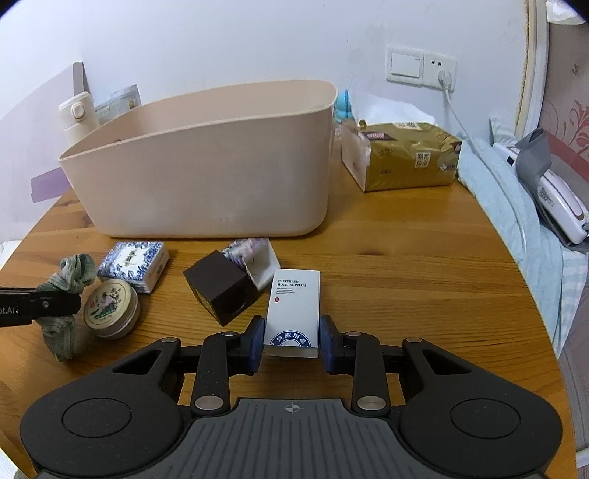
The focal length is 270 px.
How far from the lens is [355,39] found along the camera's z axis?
0.440 m

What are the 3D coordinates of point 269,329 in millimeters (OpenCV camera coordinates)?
(-11, 34, 133)

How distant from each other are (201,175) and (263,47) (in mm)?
484

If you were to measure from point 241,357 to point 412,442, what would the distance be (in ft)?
0.217

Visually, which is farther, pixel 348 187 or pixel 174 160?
pixel 348 187

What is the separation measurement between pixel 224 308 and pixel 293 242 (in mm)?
98

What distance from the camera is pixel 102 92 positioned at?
0.524 m

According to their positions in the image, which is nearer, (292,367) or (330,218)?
(292,367)

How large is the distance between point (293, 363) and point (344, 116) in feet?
1.576

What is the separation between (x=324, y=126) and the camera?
17.9 cm

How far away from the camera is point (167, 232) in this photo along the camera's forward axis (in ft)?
0.830

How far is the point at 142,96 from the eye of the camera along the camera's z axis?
0.546m

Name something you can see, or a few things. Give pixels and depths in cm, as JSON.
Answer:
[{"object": "opened cartoon-printed box", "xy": [252, 254], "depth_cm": 19.6}, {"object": "gold tissue pack", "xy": [399, 155], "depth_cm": 27.0}, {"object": "light blue cloth", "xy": [519, 203], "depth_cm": 29.0}, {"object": "dark brown cube box", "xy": [221, 291], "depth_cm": 17.6}, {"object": "large beige tub", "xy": [206, 173], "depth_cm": 19.5}]

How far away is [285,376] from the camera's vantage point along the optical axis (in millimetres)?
164

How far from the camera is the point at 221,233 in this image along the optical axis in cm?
24.8

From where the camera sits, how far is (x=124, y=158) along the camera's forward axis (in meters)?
0.183

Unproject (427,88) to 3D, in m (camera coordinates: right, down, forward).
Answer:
(0.317, -0.398, 0.492)

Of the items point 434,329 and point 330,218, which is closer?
point 434,329
